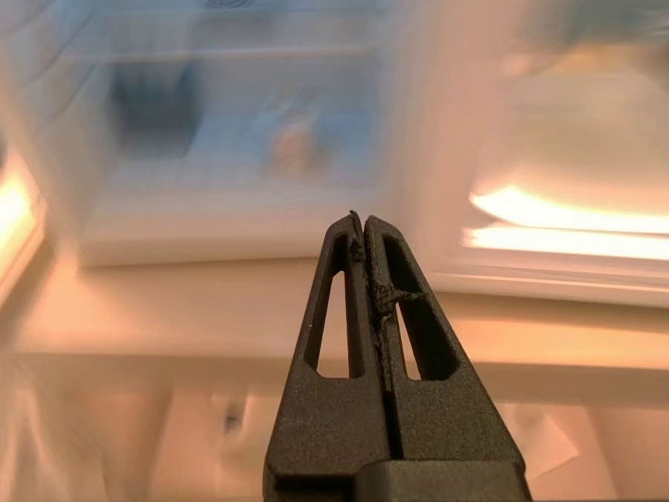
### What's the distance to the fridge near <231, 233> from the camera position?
0.502 m.

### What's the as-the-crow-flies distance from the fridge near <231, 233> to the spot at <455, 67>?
0.274 m.

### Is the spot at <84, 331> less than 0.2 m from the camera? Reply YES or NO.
NO.

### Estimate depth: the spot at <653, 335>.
0.480 m.

